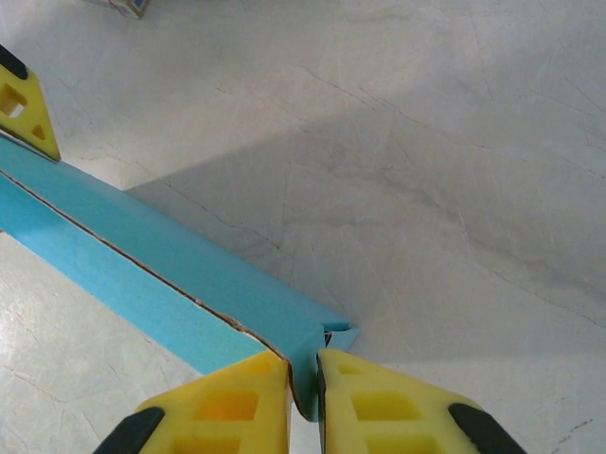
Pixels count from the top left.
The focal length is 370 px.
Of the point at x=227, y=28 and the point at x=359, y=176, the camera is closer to the point at x=359, y=176.
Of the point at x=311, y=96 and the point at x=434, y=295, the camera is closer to the point at x=434, y=295.
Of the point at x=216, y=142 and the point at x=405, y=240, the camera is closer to the point at x=405, y=240.
